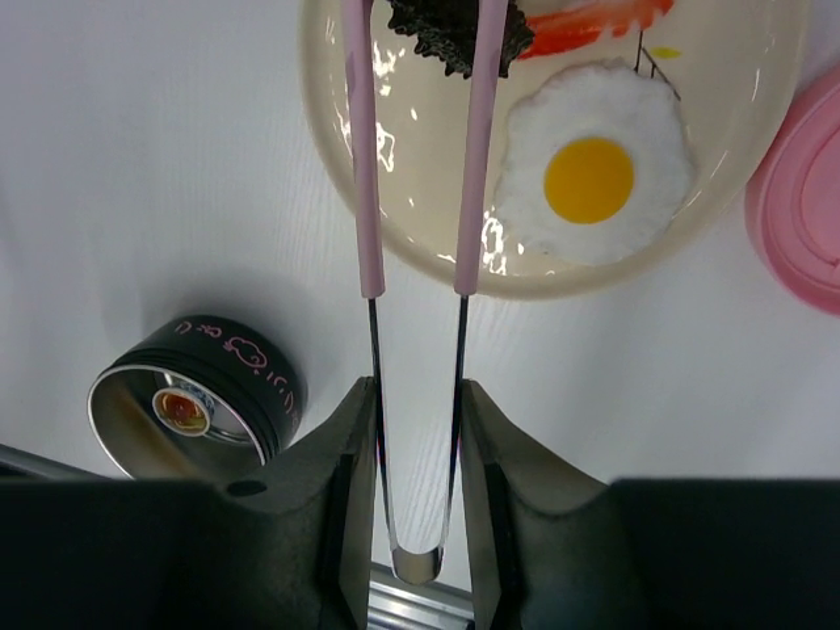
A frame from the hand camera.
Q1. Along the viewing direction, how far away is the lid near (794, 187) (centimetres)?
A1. 22.9 centimetres

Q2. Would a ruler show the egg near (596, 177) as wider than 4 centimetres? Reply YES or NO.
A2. YES

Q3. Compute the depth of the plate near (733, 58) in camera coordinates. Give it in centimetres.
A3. 20.9 centimetres

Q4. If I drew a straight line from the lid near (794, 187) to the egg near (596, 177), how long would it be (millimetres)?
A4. 88 millimetres

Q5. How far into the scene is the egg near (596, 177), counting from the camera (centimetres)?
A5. 23.5 centimetres

